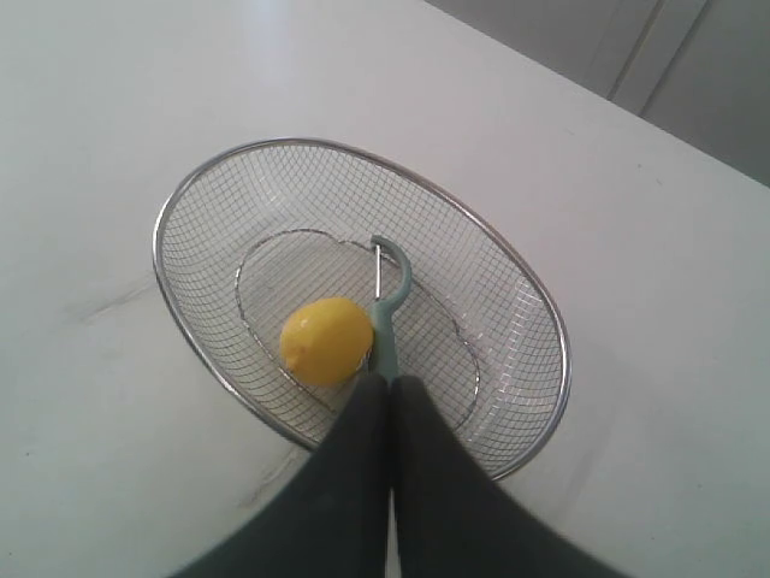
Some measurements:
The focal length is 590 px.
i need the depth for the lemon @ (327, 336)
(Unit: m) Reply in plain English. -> The lemon @ (327, 336) is at a depth of 0.39 m.
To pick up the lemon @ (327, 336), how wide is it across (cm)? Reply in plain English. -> To fit around the lemon @ (327, 336), the fingers should spread 6 cm.
